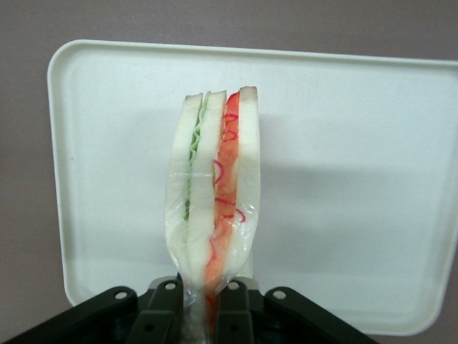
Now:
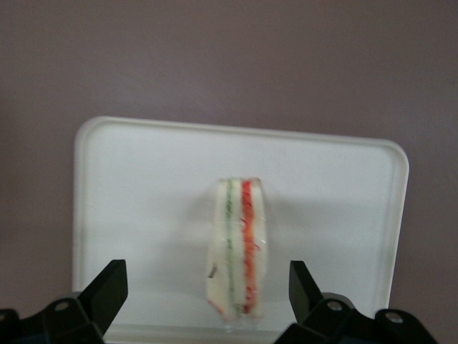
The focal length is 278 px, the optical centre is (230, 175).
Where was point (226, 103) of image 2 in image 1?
[241, 21]
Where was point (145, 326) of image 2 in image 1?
hidden
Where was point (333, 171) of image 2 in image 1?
[381, 111]
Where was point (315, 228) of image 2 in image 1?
[355, 185]
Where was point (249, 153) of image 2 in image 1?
[271, 89]
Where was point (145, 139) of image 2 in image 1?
[138, 73]
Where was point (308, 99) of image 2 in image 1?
[351, 11]
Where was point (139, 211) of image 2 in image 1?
[135, 166]
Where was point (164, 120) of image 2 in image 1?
[161, 47]
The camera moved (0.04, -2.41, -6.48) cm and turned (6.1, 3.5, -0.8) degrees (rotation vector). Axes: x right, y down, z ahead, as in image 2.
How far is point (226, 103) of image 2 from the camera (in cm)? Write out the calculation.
Same point in image 1: (241, 21)
Lens distortion: small
Corrected for the turn = (241, 21) rotated by (-6.1, -3.5, 0.8) degrees = (226, 58)
Parallax in y = 58 − 103 = -45 px
Pixels from centre = 58 − 175 = -117 px
Depth = (focal length × move down − pixels from centre × move ahead) ÷ parallax = (278 × (-2.41) − (-117) × (-6.48)) ÷ (-45) = (-669.98 − 758.16) ÷ (-45) = -1428.14 ÷ (-45) = 31.7 cm
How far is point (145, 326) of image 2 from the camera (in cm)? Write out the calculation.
Same point in image 1: hidden, so can't triangulate
Depth ≈ 33.5 cm
